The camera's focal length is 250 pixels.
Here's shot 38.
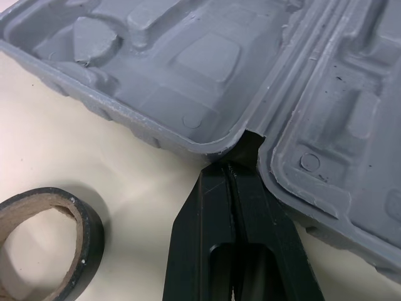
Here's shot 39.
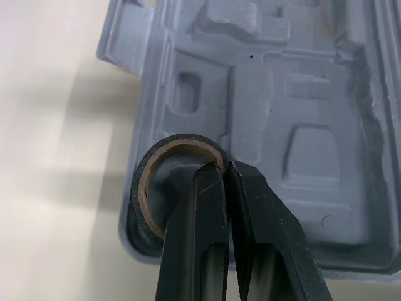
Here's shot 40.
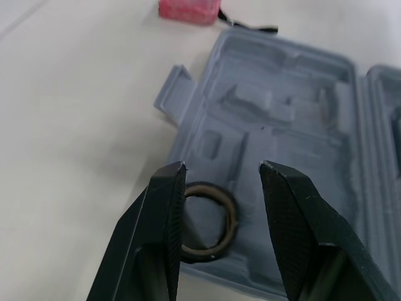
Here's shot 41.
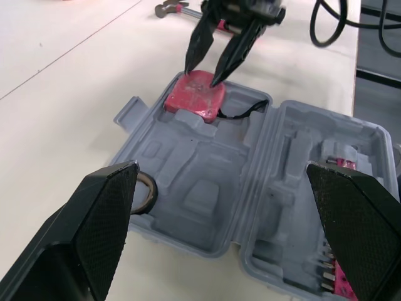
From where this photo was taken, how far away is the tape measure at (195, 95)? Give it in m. It's about 0.277 m away.
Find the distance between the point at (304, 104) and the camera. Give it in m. Its depth is about 0.278 m.
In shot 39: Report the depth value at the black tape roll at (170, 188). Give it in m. Close to 0.102 m.
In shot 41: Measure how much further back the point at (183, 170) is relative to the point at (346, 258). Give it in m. Around 0.155 m, I think.
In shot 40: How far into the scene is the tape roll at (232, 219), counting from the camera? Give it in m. 0.134 m from the camera.
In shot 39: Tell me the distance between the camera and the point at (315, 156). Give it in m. It's about 0.116 m away.
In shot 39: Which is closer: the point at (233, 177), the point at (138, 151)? The point at (233, 177) is the nearer one.
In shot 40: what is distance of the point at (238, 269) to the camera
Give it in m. Around 0.121 m.
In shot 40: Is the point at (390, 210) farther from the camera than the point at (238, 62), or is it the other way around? The point at (238, 62) is farther.
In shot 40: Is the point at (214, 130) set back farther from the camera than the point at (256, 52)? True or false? False
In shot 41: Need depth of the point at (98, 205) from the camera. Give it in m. 0.065 m.
